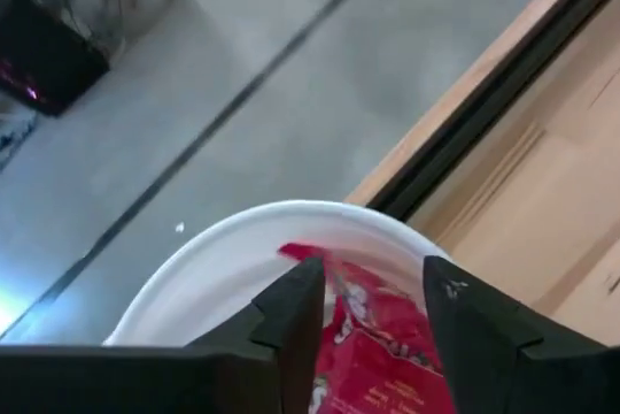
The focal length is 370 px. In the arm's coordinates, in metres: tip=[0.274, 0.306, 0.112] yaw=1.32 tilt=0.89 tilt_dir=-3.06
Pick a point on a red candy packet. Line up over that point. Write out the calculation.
Red candy packet: pixel (371, 335)
Going straight down, the gripper lands at: (441, 334)
Offset right in the picture ≈ -0.015 m
Offset up in the picture ≈ -0.011 m
Picture right, in the arm's axes = (cos(yaw), sin(yaw)) = (cos(1.32), sin(1.32)) = (0.248, 0.969)
Picture up, in the arm's axes = (-sin(yaw), cos(yaw)) = (-0.969, 0.248)
Move = offset right * picture right + offset up * picture up = -0.015 * (0.248, 0.969) + (-0.011) * (-0.969, 0.248) = (0.007, -0.017) m
New position = tip + move = (0.274, 0.306) + (0.007, -0.017) = (0.281, 0.289) m
Length of the move = sqrt(0.007^2 + (-0.017)^2) = 0.018 m
Lined up before the move (within 0.02 m)? 0.018 < 0.02, so yes
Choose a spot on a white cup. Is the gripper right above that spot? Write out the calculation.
White cup: pixel (240, 246)
Going straight down, the gripper lands at: (441, 334)
Offset right in the picture ≈ -0.057 m
Offset up in the picture ≈ 0.020 m
Picture right, in the arm's axes = (cos(yaw), sin(yaw)) = (cos(1.32), sin(1.32)) = (0.248, 0.969)
Picture up, in the arm's axes = (-sin(yaw), cos(yaw)) = (-0.969, 0.248)
Move = offset right * picture right + offset up * picture up = -0.057 * (0.248, 0.969) + 0.020 * (-0.969, 0.248) = (-0.034, -0.050) m
New position = tip + move = (0.274, 0.306) + (-0.034, -0.050) = (0.240, 0.256) m
Length of the move = sqrt((-0.034)^2 + (-0.050)^2) = 0.060 m
Lined up (within 0.02 m)? 0.060 >= 0.02, so no
